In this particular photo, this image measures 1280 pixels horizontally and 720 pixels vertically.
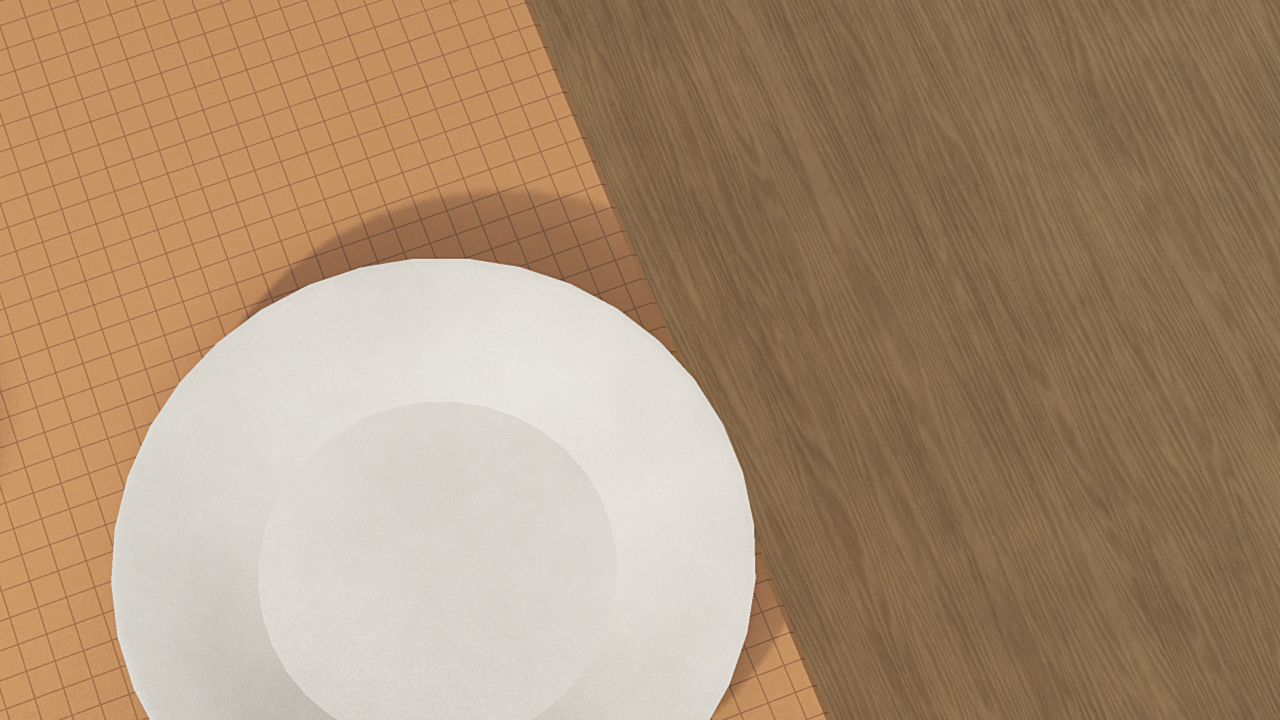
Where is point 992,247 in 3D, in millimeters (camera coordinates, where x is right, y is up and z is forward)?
(213, 68, 1536)

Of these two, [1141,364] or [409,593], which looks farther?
[1141,364]

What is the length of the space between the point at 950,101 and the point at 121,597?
35.13 inches

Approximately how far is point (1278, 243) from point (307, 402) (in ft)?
2.874

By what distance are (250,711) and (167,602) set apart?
0.043 m

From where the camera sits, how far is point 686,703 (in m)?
0.779

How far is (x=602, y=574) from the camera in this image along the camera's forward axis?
809 millimetres

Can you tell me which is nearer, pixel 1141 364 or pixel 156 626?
pixel 156 626

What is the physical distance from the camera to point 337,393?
2.705ft

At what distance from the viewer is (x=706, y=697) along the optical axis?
2.549ft

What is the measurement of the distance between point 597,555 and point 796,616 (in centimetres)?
65.5

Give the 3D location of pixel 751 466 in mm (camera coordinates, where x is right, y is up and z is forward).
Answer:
(65, -62, 1484)

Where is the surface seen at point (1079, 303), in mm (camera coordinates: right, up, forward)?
(264, 34, 1524)

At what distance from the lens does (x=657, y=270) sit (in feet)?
5.010

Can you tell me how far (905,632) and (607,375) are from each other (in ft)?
2.186

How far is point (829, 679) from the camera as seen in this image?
143.9 centimetres

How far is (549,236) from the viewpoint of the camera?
0.855 metres

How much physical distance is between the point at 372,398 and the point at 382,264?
4.4 cm

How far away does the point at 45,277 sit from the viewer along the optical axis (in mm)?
846

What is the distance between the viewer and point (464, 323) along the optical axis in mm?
828
